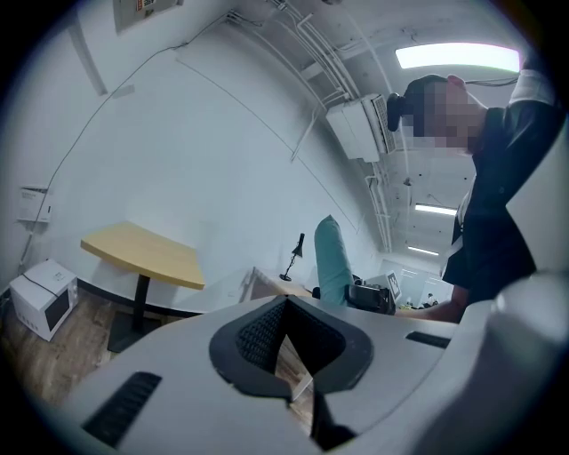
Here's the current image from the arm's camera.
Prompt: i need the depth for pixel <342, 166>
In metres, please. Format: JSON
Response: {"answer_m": 2.28}

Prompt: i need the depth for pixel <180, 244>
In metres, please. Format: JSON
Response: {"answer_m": 0.92}

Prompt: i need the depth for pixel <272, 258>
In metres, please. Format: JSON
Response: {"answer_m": 1.58}

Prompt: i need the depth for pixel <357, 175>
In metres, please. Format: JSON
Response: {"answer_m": 2.75}

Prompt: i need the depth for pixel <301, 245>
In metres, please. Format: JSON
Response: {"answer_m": 1.42}

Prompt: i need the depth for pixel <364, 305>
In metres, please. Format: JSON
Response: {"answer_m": 0.18}

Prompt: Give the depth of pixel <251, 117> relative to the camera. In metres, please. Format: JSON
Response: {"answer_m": 1.11}

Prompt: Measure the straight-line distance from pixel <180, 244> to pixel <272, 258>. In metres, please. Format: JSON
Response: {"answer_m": 0.98}

